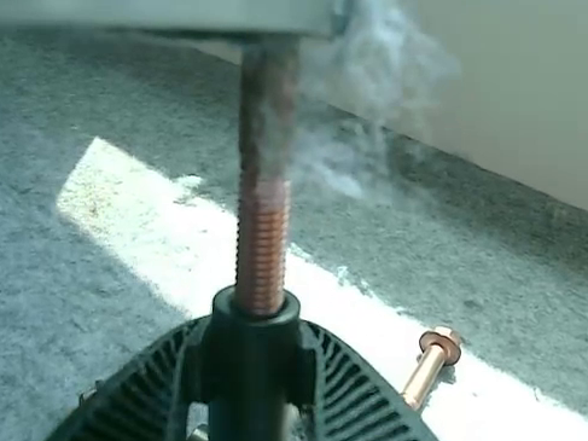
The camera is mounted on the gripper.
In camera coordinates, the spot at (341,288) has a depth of 30.0 cm.
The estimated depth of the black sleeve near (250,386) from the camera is 11.0 cm.
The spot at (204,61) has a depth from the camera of 56.4 cm.
